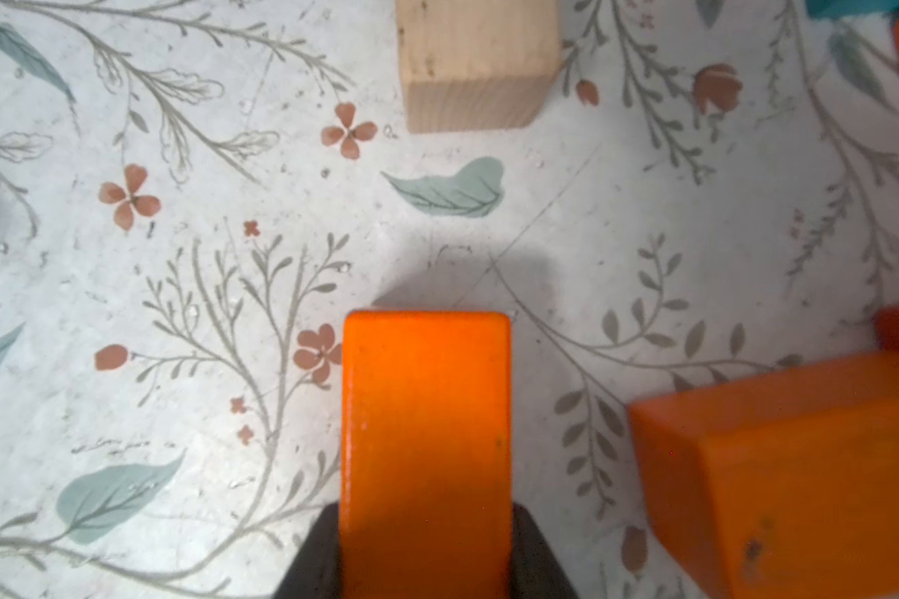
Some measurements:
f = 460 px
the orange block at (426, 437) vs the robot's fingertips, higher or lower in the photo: Higher.
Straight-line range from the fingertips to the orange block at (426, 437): 2.9 centimetres.
